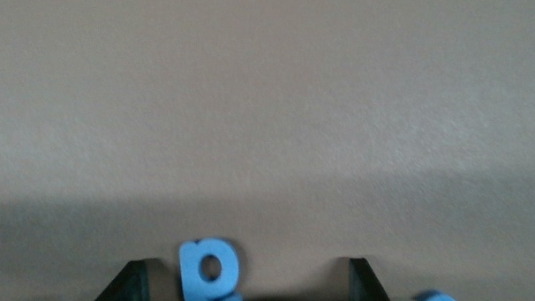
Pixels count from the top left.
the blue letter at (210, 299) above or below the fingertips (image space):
below
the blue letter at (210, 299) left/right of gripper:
left
